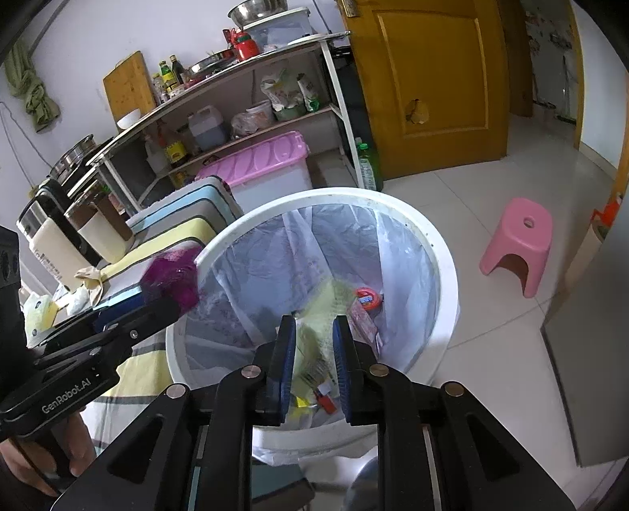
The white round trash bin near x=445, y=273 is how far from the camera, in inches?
It's 5.9 inches away.
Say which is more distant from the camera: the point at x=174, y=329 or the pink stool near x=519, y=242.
The pink stool near x=519, y=242 sits farther back.
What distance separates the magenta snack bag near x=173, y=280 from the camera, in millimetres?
Estimated at 140 millimetres.
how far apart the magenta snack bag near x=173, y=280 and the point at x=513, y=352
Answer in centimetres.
Estimated: 76.9 centimetres.
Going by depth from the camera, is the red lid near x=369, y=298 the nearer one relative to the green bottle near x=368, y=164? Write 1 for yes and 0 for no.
1
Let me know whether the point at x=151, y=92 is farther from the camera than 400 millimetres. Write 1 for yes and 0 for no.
1
